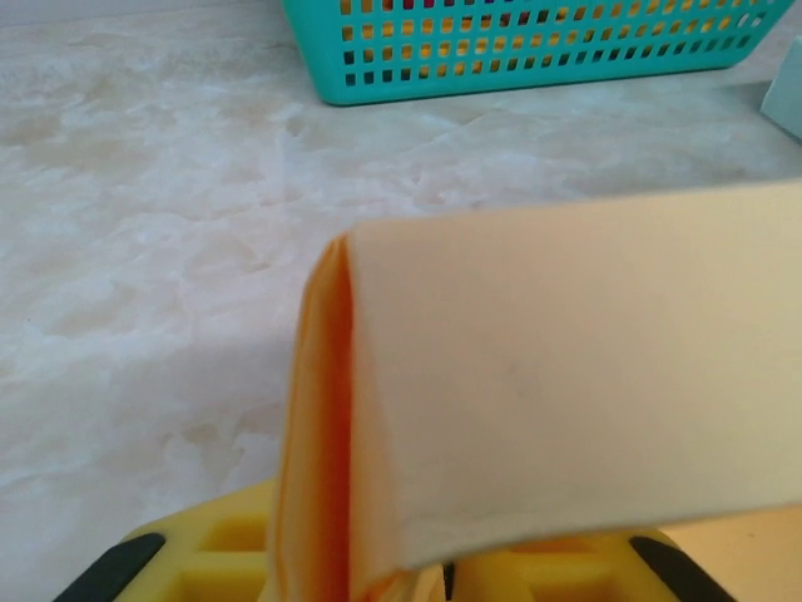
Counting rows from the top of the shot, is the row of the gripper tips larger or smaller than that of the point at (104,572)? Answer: smaller
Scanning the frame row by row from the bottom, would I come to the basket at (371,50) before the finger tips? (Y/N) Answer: N
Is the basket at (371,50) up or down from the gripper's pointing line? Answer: up
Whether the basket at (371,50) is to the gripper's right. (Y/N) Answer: N
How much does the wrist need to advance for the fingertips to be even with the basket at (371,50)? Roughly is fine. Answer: 24 centimetres
